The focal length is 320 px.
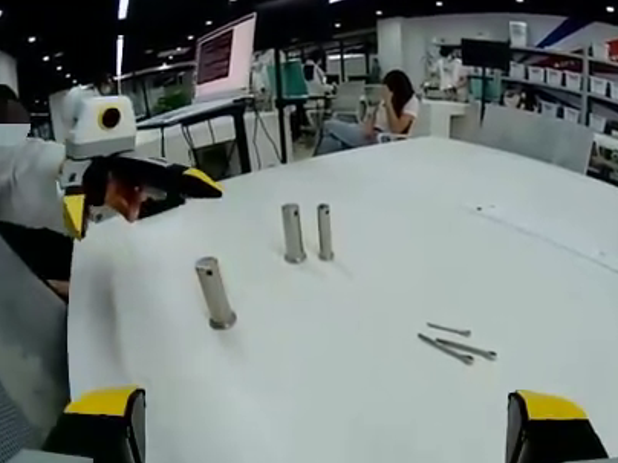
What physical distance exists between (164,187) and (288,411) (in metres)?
0.244

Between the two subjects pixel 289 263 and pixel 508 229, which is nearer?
pixel 289 263

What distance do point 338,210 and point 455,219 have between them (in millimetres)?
180

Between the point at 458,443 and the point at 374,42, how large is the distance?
22.075 feet

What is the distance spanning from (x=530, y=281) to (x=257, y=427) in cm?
30.9

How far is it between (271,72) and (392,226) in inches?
76.76

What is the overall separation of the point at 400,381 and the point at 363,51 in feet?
21.527

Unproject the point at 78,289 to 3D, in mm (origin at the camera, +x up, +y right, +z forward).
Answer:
(-70, -303, 340)

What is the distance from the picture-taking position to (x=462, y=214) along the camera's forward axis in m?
0.465

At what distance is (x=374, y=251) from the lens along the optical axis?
1.242ft

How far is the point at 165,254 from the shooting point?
0.411 meters

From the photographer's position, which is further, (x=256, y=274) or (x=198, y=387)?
(x=256, y=274)

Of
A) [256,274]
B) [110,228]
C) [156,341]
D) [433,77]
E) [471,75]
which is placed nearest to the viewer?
[156,341]

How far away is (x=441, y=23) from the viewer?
470.0 centimetres

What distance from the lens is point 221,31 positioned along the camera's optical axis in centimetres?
82.6

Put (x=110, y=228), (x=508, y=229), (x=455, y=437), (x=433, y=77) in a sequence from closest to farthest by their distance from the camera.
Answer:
1. (x=455, y=437)
2. (x=508, y=229)
3. (x=110, y=228)
4. (x=433, y=77)

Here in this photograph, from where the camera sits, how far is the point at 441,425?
0.167 meters

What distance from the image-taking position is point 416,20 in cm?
504.3

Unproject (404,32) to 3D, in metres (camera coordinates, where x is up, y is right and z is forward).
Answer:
(3.964, 1.859, 5.304)

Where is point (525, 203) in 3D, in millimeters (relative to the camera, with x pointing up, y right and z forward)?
(58, 396, 496)

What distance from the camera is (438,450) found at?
0.496ft

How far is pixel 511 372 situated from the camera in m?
0.194

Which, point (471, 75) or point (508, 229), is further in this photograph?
point (471, 75)
